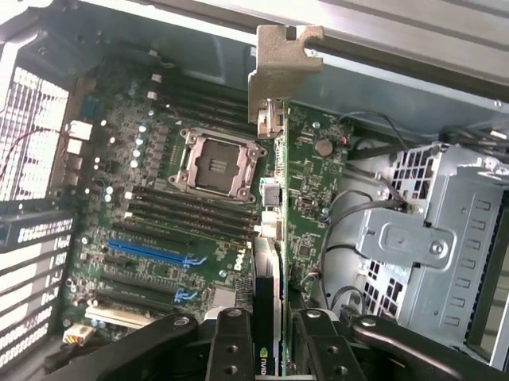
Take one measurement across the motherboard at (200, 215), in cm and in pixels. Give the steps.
Real span ≈ 29.0 cm
Edge pixels: (76, 189), (322, 242)
Span in the image = √((322 − 76)² + (242 − 189)²) = 252 px
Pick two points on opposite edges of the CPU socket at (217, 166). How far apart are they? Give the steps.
Real span ≈ 8.3 cm
Edge pixels: (182, 158), (253, 175)
Span in the image = √((253 − 182)² + (175 − 158)²) = 73 px
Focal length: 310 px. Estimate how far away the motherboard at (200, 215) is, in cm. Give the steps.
Depth = focal length × real span / span in the image = 310 × 29.0 / 252 = 35.7 cm
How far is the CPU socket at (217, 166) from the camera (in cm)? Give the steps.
Depth = focal length × real span / span in the image = 310 × 8.3 / 73 = 35.2 cm
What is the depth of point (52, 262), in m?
0.329
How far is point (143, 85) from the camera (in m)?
0.356
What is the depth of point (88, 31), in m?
0.275
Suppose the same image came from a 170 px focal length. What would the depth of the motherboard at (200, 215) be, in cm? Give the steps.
Depth = focal length × real span / span in the image = 170 × 29.0 / 252 = 19.6 cm
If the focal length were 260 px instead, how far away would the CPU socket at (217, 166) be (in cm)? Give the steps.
Depth = focal length × real span / span in the image = 260 × 8.3 / 73 = 29.6 cm
